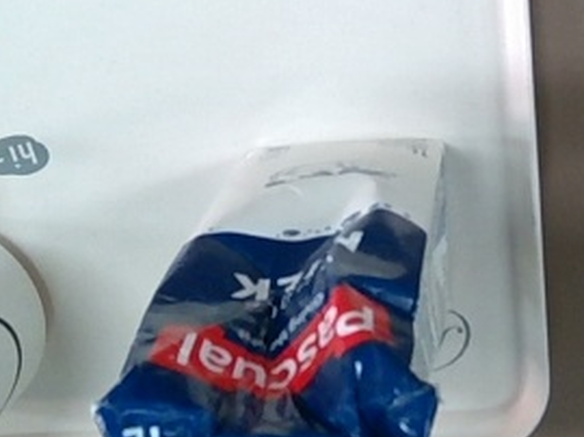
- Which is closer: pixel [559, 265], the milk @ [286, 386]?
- The milk @ [286, 386].
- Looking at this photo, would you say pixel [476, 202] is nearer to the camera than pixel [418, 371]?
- No.
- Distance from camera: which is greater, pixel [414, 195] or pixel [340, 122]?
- Pixel [340, 122].
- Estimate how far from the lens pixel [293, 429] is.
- 145 millimeters.
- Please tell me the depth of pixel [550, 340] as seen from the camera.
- 329 millimeters.
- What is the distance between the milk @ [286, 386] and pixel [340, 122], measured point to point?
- 168 millimeters.
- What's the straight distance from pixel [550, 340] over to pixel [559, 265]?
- 32 millimeters.
